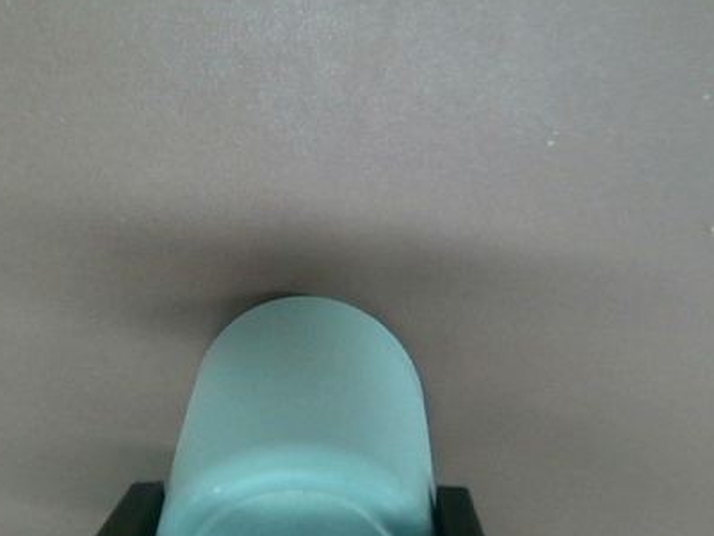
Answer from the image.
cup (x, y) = x=296, y=444
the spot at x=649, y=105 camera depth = 8 inches
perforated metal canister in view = false
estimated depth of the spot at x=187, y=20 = 8 inches
